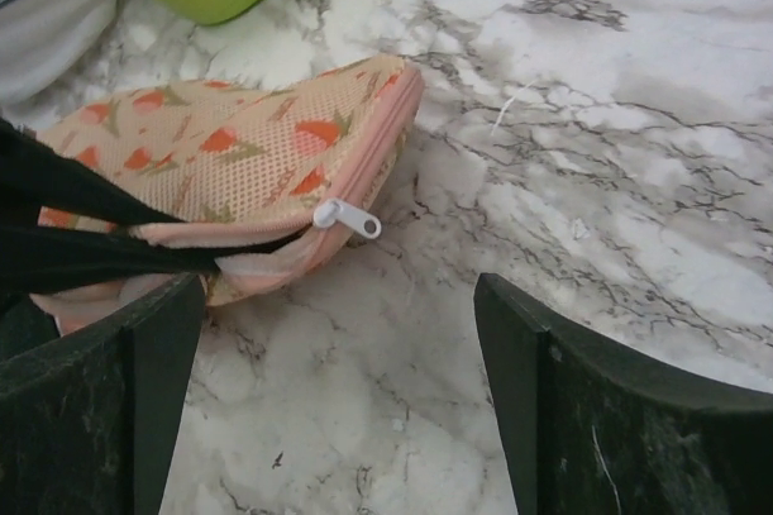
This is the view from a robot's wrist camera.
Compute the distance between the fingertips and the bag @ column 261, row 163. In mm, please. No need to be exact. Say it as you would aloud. one hundred six millimetres
